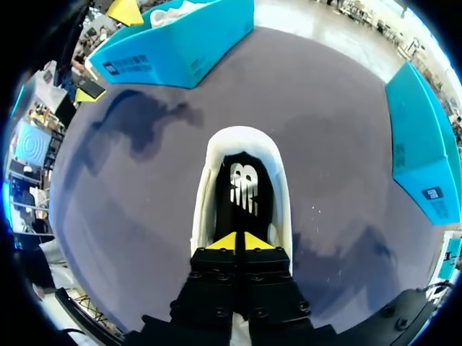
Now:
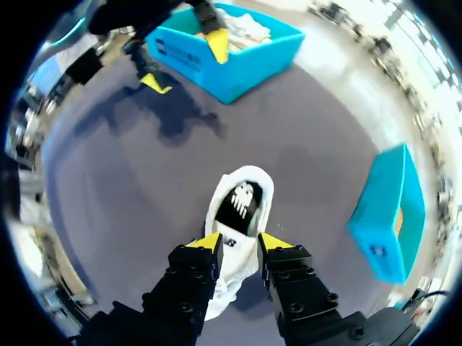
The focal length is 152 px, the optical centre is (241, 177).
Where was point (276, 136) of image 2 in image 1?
[267, 98]
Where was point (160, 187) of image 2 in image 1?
[149, 212]
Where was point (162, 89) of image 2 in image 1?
[97, 98]
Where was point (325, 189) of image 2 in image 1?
[353, 142]
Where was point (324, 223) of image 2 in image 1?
[367, 187]
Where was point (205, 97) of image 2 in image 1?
[169, 92]
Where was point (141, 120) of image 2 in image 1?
[112, 146]
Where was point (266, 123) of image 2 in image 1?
[248, 89]
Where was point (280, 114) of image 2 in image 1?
[262, 74]
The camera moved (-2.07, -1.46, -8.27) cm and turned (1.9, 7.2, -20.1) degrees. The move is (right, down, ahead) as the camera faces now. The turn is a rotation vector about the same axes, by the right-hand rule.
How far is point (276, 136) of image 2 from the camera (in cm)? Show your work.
In image 1: (267, 98)
Lens distortion: too large to triangulate
Estimated depth ≈ 31.3 cm
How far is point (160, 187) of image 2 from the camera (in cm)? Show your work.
In image 1: (149, 212)
Lens distortion: too large to triangulate
Estimated depth ≈ 25.9 cm
